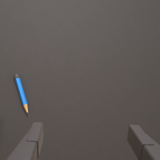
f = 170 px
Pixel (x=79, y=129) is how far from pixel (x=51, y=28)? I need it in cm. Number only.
22.8
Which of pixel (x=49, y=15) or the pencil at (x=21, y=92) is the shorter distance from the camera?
pencil at (x=21, y=92)
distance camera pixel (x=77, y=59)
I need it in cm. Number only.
38.1
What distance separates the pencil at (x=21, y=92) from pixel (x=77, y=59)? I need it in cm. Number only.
14.2
